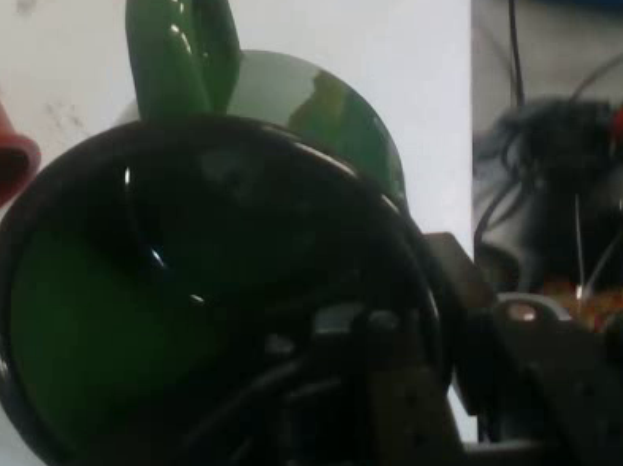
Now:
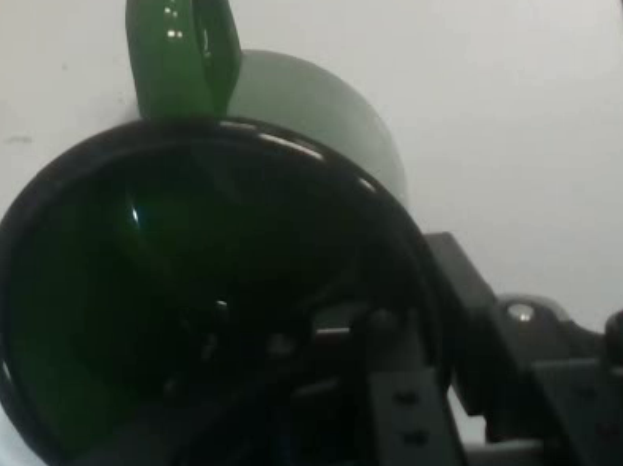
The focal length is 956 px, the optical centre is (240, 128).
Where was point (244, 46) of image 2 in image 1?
hidden
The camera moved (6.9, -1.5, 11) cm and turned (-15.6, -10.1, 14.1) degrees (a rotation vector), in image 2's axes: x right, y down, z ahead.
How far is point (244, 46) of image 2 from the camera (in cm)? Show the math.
Match in image 1: hidden, so can't triangulate
Depth ~ 37.2 cm
